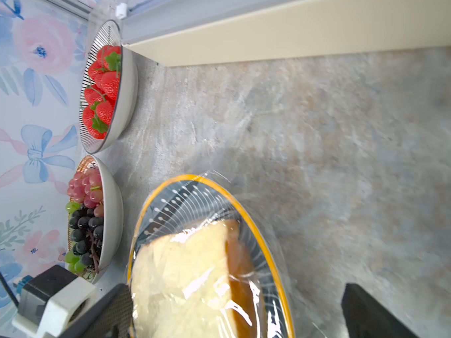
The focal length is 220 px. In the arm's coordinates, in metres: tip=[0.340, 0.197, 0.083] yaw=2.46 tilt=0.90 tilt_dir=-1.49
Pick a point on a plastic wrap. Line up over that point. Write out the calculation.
Plastic wrap: at (207, 279)
Where the gripper would land: (315, 261)
Offset right in the picture ≈ -0.054 m
Offset up in the picture ≈ -0.011 m
Picture right, in the arm's axes = (cos(yaw), sin(yaw)) = (cos(2.46), sin(2.46)) = (-0.777, 0.630)
Picture up, in the arm's axes = (-sin(yaw), cos(yaw)) = (-0.630, -0.777)
Move = offset right × picture right + offset up × picture up = -0.054 × (-0.777, 0.630) + (-0.011) × (-0.630, -0.777) = (0.049, -0.025) m
New position = tip + move = (0.340, 0.197) + (0.049, -0.025) = (0.389, 0.172) m
Distance to move = √(0.049² + (-0.025)²) = 0.055 m
Lined up already (within 0.02 m)? 0.055 ≥ 0.02, so no
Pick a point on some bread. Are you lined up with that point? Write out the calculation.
Bread: at (199, 323)
Where the gripper would land: (315, 261)
Offset right in the picture ≈ -0.060 m
Offset up in the picture ≈ -0.039 m
Picture right, in the arm's axes = (cos(yaw), sin(yaw)) = (cos(2.46), sin(2.46)) = (-0.777, 0.630)
Picture up, in the arm's axes = (-sin(yaw), cos(yaw)) = (-0.630, -0.777)
Move = offset right × picture right + offset up × picture up = -0.060 × (-0.777, 0.630) + (-0.039) × (-0.630, -0.777) = (0.071, -0.007) m
New position = tip + move = (0.340, 0.197) + (0.071, -0.007) = (0.411, 0.190) m
Distance to move = √(0.071² + (-0.007)²) = 0.071 m
Lined up (within 0.02 m)? 0.071 ≥ 0.02, so no
